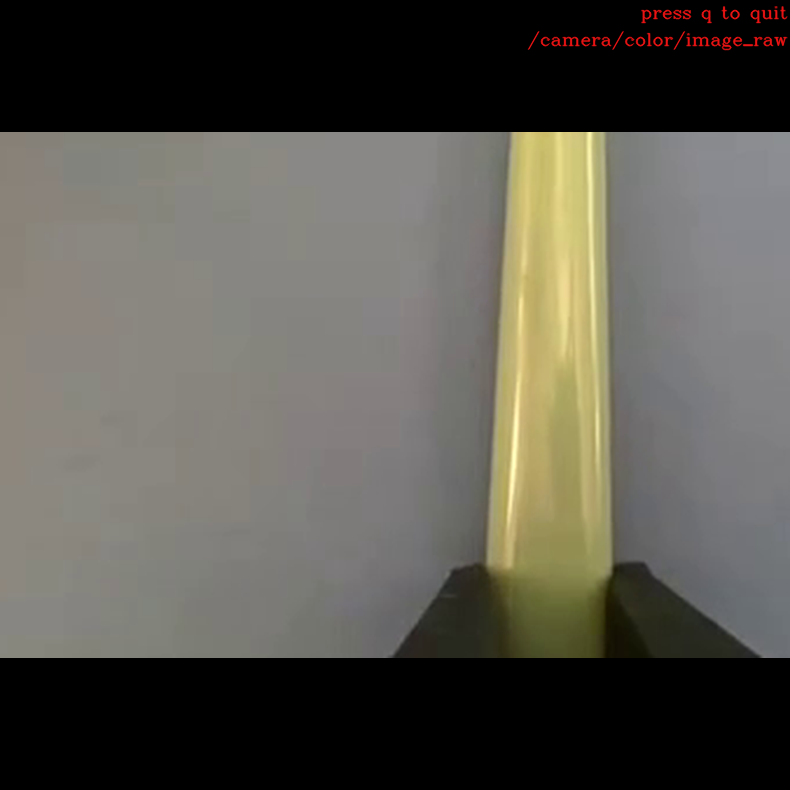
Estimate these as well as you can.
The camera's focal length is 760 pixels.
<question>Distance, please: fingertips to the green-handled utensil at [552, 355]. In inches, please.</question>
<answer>The green-handled utensil at [552, 355] is 1.5 inches away.</answer>
